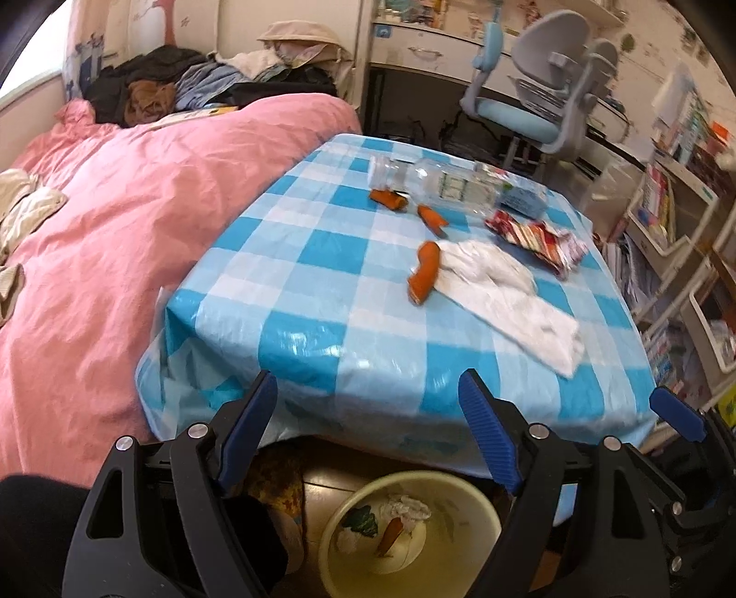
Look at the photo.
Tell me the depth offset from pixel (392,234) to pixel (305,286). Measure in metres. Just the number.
-0.067
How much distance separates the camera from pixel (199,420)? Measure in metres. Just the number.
0.180
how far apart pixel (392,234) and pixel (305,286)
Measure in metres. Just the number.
0.115
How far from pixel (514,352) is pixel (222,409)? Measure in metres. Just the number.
0.201
